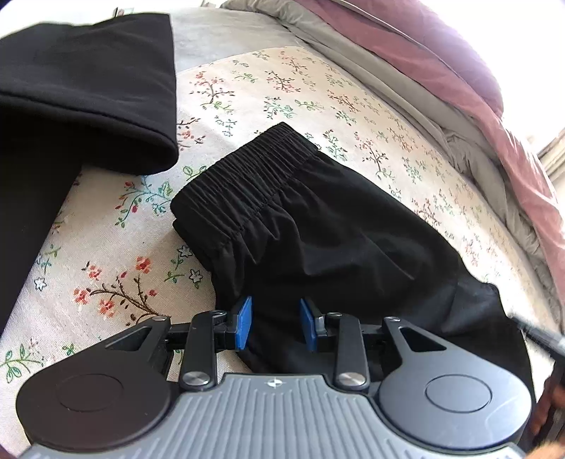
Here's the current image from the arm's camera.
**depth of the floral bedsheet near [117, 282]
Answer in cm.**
About 14.1 cm from the camera.

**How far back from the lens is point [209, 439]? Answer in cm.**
Approximately 4.1 cm.

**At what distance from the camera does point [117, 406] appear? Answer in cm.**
It's about 4.5 cm away.

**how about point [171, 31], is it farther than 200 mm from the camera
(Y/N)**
Y.

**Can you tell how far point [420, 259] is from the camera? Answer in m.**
It's 0.196 m away.

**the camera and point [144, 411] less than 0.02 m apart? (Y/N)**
N.

